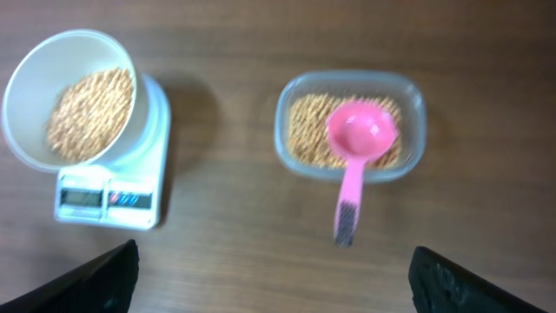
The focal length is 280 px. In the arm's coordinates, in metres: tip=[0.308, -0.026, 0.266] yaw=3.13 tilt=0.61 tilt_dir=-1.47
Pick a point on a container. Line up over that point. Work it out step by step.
Container: at (78, 52)
Going straight down, the gripper lands at: (293, 220)
Offset right in the image ~ -0.270 m
Offset up in the image ~ 0.211 m
Image right, in the arm's axes = (cos(yaw), sin(yaw)) = (cos(3.13), sin(3.13)) = (-1.000, 0.012)
Image up, in the arm's axes = (-sin(yaw), cos(yaw)) = (-0.012, -1.000)
Move = offset right * image right + offset up * image up = -0.270 * (-1.000, 0.012) + 0.211 * (-0.012, -1.000) = (0.267, -0.214) m
Goal = tip + move = (0.308, -0.026) + (0.267, -0.214) = (0.575, -0.240) m
Distance to move = sqrt(0.267**2 + (-0.214)**2) = 0.342 m
Lined up to begin with (within 0.02 m)? 0.342 >= 0.02, so no
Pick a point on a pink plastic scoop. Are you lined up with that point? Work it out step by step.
Pink plastic scoop: at (361, 129)
Going straight down, the gripper lands at: (293, 220)
Offset right in the image ~ 0.082 m
Offset up in the image ~ 0.107 m
Image right, in the arm's axes = (cos(yaw), sin(yaw)) = (cos(3.13), sin(3.13)) = (-1.000, 0.012)
Image up, in the arm's axes = (-sin(yaw), cos(yaw)) = (-0.012, -1.000)
Move = offset right * image right + offset up * image up = 0.082 * (-1.000, 0.012) + 0.107 * (-0.012, -1.000) = (-0.083, -0.106) m
Goal = tip + move = (0.308, -0.026) + (-0.083, -0.106) = (0.225, -0.132) m
Distance to move = sqrt((-0.083)**2 + (-0.106)**2) = 0.135 m
Lined up (within 0.02 m)? 0.135 >= 0.02, so no
